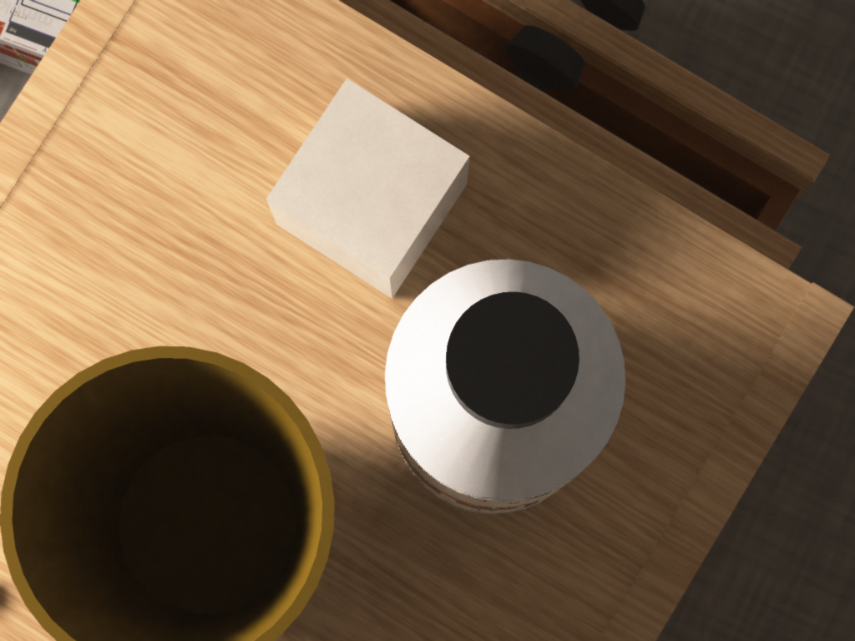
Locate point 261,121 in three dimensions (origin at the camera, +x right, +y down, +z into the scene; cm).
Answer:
(-5.0, -6.0, 62.9)

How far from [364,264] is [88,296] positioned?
0.09 metres

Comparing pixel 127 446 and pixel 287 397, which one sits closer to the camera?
pixel 287 397

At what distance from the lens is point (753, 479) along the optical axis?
1.01m

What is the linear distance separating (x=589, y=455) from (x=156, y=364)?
4.34 inches

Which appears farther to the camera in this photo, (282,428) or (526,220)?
(526,220)

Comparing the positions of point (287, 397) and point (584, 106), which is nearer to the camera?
point (287, 397)

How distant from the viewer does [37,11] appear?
0.97m

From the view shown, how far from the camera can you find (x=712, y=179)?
0.82m

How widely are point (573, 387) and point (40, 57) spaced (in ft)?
1.79

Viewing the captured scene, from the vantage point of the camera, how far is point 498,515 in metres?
0.61

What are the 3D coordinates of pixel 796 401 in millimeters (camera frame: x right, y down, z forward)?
(108, 24, 617)

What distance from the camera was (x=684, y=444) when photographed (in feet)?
2.02

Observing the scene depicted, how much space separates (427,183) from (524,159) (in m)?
0.05

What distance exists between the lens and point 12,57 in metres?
1.00

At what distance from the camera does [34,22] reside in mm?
968

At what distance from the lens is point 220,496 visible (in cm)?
61.0

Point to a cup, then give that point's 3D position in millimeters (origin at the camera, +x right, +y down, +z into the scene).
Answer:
[167, 502], at (-75, 53, 610)
